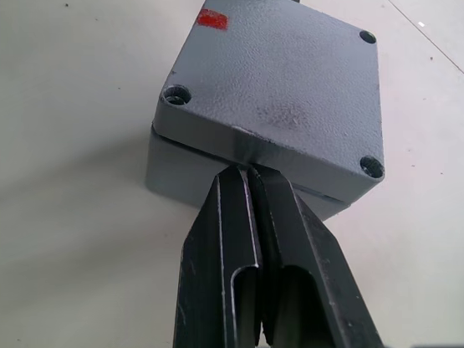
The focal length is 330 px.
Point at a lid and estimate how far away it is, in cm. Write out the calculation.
Position in the image: (282, 88)
Opposite edges: (181, 50), (381, 125)
Apparent size = √((381 - 181)² + (125 - 50)²) = 214 px
Physical size ≈ 6.8 cm
Depth = focal length · physical size / apparent size = 330 · 6.8 / 214 = 10.5 cm
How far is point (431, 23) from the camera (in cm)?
27.6
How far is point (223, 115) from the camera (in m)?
0.090
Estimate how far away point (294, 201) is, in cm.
7.7
